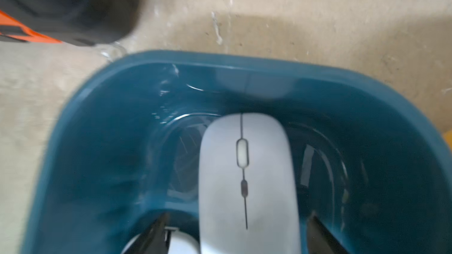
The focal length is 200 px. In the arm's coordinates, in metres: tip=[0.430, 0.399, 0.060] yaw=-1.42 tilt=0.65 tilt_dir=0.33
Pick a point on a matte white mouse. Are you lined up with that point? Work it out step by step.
Matte white mouse: pixel (247, 192)
Going straight down, the gripper lands at: (236, 223)
Offset right in the image ~ 0.006 m
Offset up in the image ~ 0.014 m
Image right, in the arm's axes = (cos(yaw), sin(yaw)) = (cos(-1.42), sin(-1.42)) = (0.150, -0.989)
Image up, in the arm's axes = (-sin(yaw), cos(yaw)) = (0.989, 0.150)
Move = offset right * image right + offset up * image up = 0.006 * (0.150, -0.989) + 0.014 * (0.989, 0.150) = (0.015, -0.004) m
Goal = tip + move = (0.430, 0.399) + (0.015, -0.004) = (0.445, 0.395) m
Length of the move = sqrt(0.015**2 + (-0.004)**2) = 0.016 m
Lined up (within 0.02 m)? 0.016 < 0.02, so yes
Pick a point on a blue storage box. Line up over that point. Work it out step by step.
Blue storage box: pixel (131, 187)
Going straight down, the gripper lands at: (236, 223)
Offset right in the image ~ -0.074 m
Offset up in the image ~ 0.011 m
Image right, in the arm's axes = (cos(yaw), sin(yaw)) = (cos(-1.42), sin(-1.42)) = (0.150, -0.989)
Image up, in the arm's axes = (-sin(yaw), cos(yaw)) = (0.989, 0.150)
Move = offset right * image right + offset up * image up = -0.074 * (0.150, -0.989) + 0.011 * (0.989, 0.150) = (0.000, 0.075) m
Goal = tip + move = (0.430, 0.399) + (0.000, 0.075) = (0.430, 0.474) m
Length of the move = sqrt(0.000**2 + 0.075**2) = 0.075 m
Lined up to begin with (within 0.02 m)? 0.075 >= 0.02, so no
